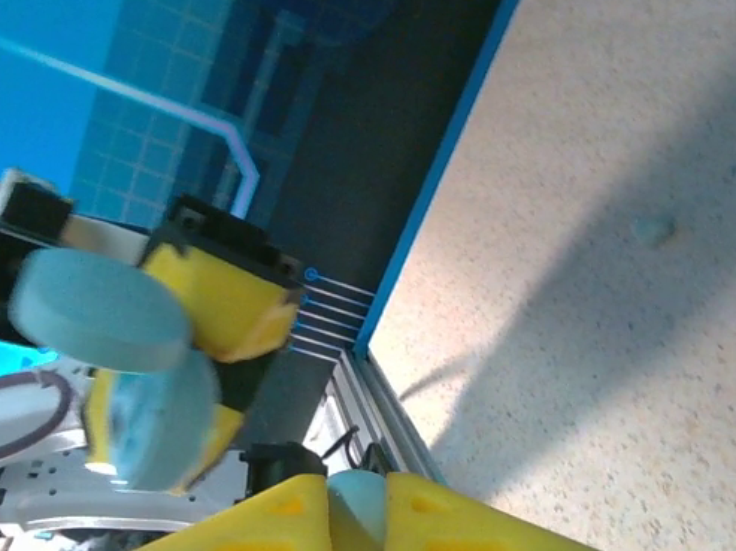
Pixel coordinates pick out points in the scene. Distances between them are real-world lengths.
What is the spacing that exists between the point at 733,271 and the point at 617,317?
0.08 m

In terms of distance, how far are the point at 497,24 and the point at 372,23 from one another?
0.506ft

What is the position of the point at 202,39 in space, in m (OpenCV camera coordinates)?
(-0.192, -0.273, 0.674)

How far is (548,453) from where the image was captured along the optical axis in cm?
39.6

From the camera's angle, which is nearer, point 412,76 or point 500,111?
point 500,111

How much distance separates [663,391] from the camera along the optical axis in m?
0.33

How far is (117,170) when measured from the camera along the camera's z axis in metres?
0.69

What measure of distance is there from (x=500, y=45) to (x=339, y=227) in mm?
296

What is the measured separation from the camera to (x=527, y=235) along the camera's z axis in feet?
1.66

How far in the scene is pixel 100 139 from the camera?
679 mm

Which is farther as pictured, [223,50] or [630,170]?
[223,50]

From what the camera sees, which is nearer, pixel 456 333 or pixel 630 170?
pixel 630 170

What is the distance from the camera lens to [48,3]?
625 mm

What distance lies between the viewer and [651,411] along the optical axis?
0.33 meters

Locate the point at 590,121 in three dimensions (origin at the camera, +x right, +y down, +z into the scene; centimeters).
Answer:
(17.8, -12.3, 47.5)

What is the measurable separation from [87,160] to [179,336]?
0.63m

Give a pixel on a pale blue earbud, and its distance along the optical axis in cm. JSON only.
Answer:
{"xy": [357, 533], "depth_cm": 8.2}

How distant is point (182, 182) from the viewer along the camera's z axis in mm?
717
